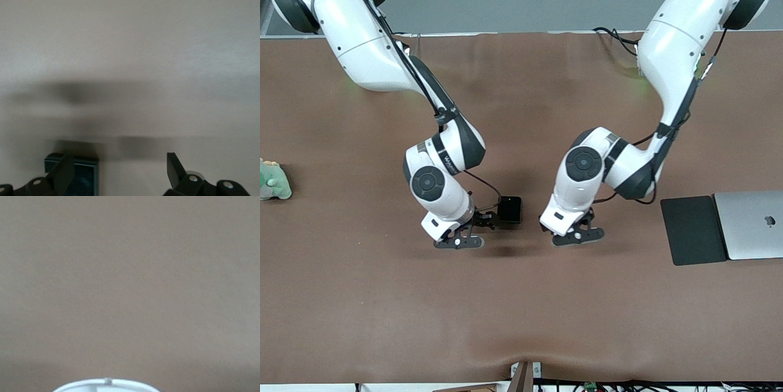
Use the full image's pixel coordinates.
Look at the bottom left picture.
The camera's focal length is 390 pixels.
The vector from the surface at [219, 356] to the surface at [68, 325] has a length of 10.1cm.
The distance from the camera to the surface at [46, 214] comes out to 25.5cm.
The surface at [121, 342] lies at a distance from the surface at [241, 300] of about 8.3cm.
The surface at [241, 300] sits 25.4cm from the camera.
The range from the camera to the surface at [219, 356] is 25.0cm.
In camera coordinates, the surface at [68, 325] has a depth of 24.8cm.
